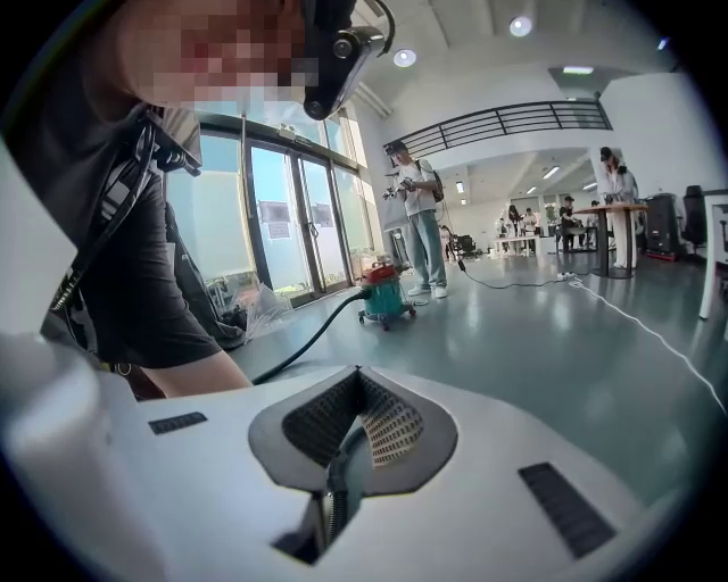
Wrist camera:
> Depth reading at the vacuum cleaner near 385,294?
[A] 2.00 m [B] 0.49 m [C] 1.25 m [D] 0.78 m
C
> Can you tell how far the spot at 356,337 is from the camera?
[A] 0.41 m [B] 2.05 m [C] 0.70 m [D] 1.20 m
D
> Depth to the spot at 243,350, please.
[A] 1.23 m [B] 2.36 m [C] 0.34 m [D] 0.64 m
A
> Could you estimate how far the spot at 226,166 is from the camera?
[A] 6.77 m [B] 3.26 m [C] 1.57 m [D] 0.75 m
C
> Checking: how far is the spot at 232,273 from my camera right now?
[A] 1.73 m [B] 0.76 m [C] 1.14 m
A
> Which of these two is further from the camera: the spot at 334,160, the spot at 391,273?
[A] the spot at 391,273 [B] the spot at 334,160
B
